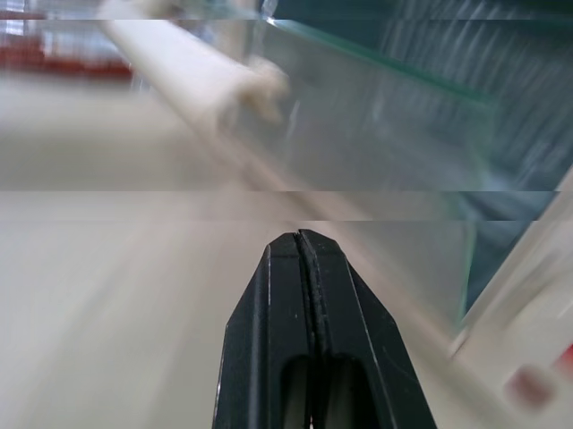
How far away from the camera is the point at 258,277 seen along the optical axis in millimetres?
74

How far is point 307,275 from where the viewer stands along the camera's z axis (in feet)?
0.240

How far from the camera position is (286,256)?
7.7 centimetres

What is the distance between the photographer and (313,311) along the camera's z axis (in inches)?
2.55

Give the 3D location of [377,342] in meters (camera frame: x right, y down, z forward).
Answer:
(0.016, 0.022, 0.060)

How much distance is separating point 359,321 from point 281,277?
17mm

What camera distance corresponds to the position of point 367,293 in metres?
0.071

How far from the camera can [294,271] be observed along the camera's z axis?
72mm

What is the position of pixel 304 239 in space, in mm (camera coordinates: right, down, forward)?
(5, 6, 85)

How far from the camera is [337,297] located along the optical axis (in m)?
0.066

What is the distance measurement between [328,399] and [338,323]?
1.3 cm

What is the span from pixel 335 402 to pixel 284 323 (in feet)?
0.052

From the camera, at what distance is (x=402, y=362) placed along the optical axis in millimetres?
60

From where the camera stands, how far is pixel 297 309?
0.063m

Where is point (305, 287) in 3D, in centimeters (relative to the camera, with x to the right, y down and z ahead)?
(0.5, 1.4, 7.0)
